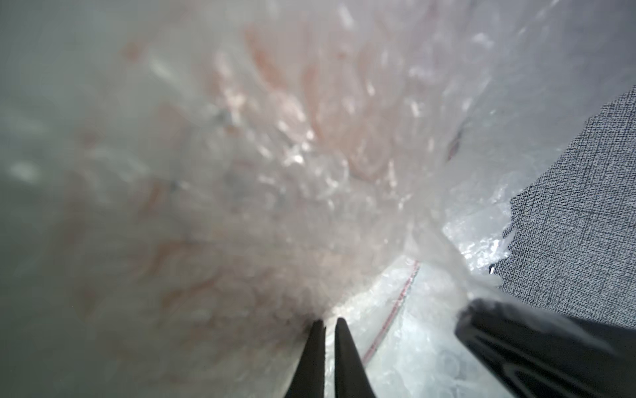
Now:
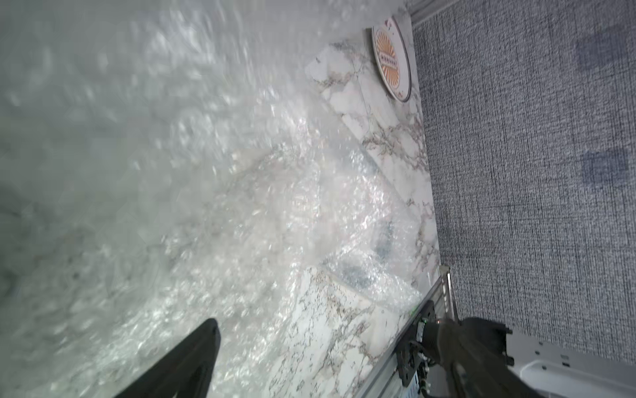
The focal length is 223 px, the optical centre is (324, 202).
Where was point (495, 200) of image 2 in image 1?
[576, 202]
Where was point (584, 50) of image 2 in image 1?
out of view
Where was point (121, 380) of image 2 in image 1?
out of view
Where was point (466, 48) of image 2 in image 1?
out of view
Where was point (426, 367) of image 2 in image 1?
hidden
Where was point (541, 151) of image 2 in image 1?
out of view
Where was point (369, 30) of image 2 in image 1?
out of view
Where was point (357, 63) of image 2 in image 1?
out of view
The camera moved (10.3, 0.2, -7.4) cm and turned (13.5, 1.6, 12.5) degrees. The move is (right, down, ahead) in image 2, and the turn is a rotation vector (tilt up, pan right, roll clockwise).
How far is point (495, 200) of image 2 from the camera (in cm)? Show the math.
Same point in image 1: (576, 202)
Lens distortion: small
Corrected for the turn = (576, 202) rotated by (-13.5, -1.6, -12.5) degrees = (562, 201)
Disparity in x = 562 - 495 = 67 px
Pixels from centre = 562 - 324 = 238 px
Depth = (focal length × move right - pixels from centre × move ahead) / disparity = (223 × 10.3 - 238 × (-7.4)) / 67 = (2296.9 - (-1761.2)) / 67 = 4058.1 / 67 = 60.6 cm
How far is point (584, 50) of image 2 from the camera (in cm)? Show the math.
Same point in image 1: out of view, so can't triangulate
Depth ≈ 47.9 cm
